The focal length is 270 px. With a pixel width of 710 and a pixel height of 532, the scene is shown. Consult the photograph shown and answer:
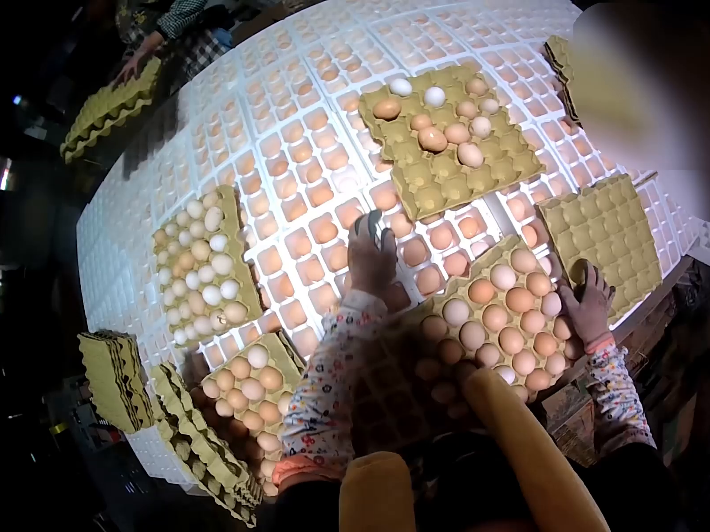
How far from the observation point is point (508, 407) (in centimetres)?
22.0

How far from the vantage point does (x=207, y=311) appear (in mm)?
495

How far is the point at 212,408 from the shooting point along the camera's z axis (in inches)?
17.29

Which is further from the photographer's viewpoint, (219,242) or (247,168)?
(247,168)

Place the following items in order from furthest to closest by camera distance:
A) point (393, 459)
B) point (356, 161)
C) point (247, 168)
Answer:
1. point (247, 168)
2. point (356, 161)
3. point (393, 459)

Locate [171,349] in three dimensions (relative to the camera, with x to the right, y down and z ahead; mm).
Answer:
(-480, 206, 563)

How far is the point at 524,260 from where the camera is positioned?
1.286ft

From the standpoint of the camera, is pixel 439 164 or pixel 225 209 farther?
pixel 225 209

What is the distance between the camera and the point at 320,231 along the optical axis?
51.9cm

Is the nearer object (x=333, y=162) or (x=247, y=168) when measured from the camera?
(x=333, y=162)

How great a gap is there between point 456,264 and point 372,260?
0.625 feet

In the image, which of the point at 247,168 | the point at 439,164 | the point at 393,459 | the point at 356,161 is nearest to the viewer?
the point at 393,459

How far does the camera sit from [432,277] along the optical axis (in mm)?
479

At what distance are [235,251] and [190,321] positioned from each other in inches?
7.45

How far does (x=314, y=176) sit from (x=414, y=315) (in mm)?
337

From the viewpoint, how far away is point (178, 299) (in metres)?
0.508

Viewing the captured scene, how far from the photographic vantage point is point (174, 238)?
1.766 ft

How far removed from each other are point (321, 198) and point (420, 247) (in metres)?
0.220

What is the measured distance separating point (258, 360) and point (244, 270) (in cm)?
17.8

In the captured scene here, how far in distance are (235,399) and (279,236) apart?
32.2cm

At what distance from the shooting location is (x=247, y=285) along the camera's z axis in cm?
50.2

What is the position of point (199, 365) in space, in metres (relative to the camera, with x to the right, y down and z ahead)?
(-0.377, 0.229, 0.541)

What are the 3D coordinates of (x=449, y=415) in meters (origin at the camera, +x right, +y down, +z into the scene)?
(0.152, 0.253, 0.389)
